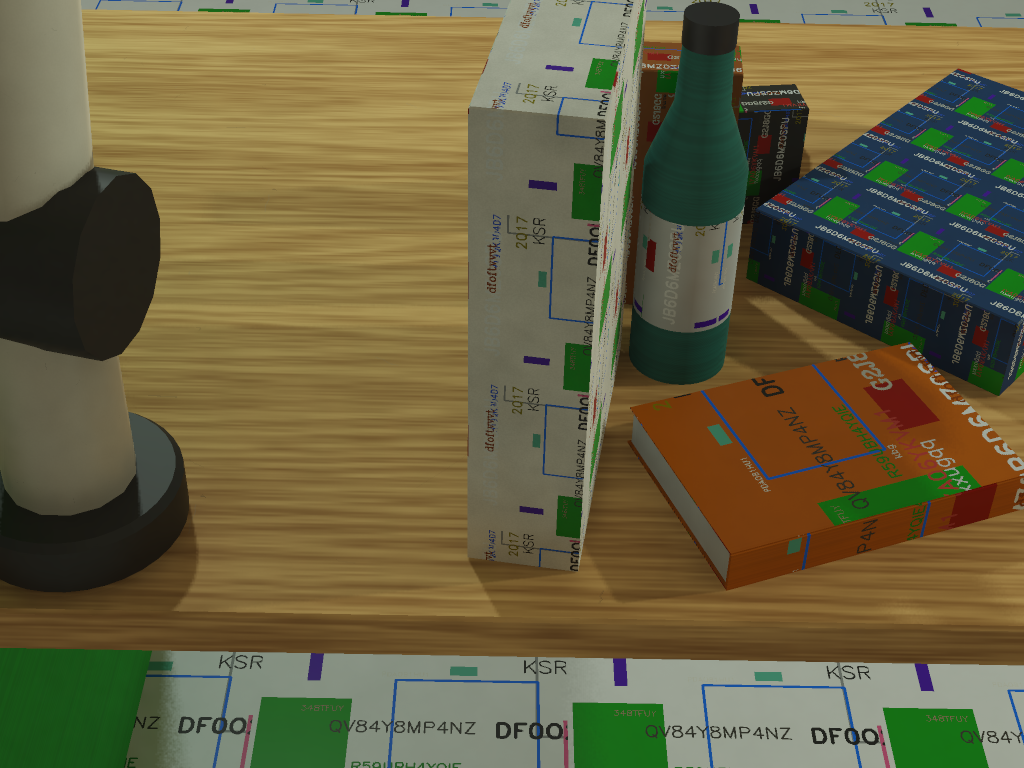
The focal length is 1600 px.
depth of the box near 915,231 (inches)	40.1
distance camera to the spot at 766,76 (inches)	51.1
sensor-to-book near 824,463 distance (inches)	34.8
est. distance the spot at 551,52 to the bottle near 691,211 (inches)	7.8
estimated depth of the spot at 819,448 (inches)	35.2
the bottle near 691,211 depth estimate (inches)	35.5
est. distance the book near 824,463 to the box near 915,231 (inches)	8.3
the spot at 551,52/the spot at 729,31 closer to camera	spot at 551,52
